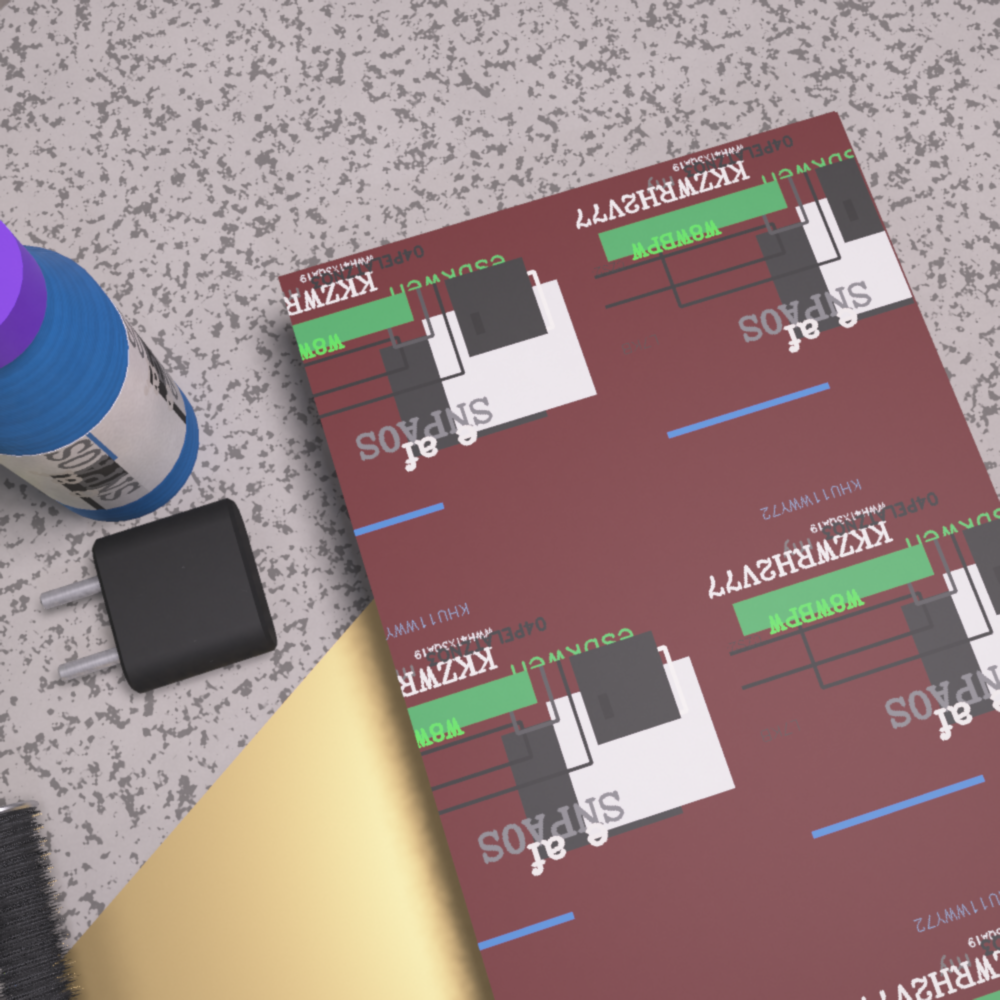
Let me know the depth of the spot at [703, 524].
31 cm
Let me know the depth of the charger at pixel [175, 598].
33 cm
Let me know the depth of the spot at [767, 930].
29 cm
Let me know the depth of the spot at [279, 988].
32 cm
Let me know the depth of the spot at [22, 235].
37 cm
